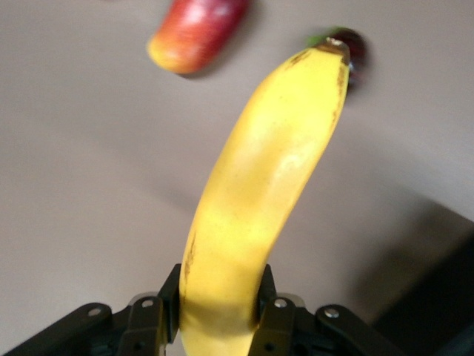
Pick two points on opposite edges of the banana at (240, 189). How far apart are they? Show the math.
Actual span ≈ 3.4 cm
Opposite edges: (209, 177), (291, 209)
Span in the image = √((291 - 209)² + (209 - 177)²) = 88 px
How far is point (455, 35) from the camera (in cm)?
27.6
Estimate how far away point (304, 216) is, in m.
0.35
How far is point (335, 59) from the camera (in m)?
0.10
